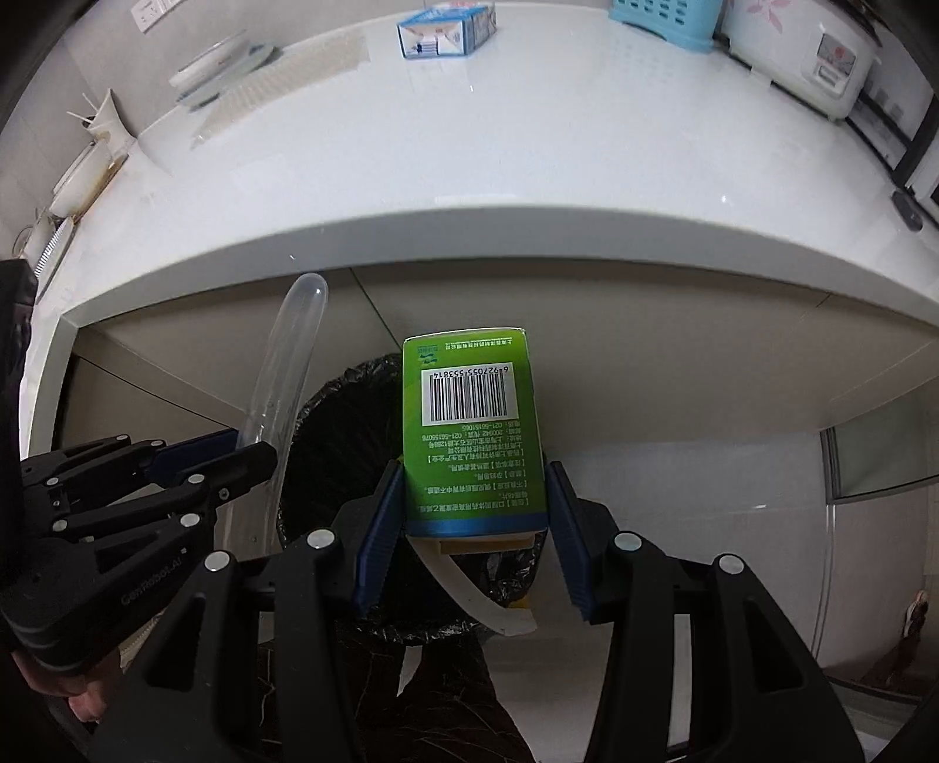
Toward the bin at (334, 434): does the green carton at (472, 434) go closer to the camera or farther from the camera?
farther

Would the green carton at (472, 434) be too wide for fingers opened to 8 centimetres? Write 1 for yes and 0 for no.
0

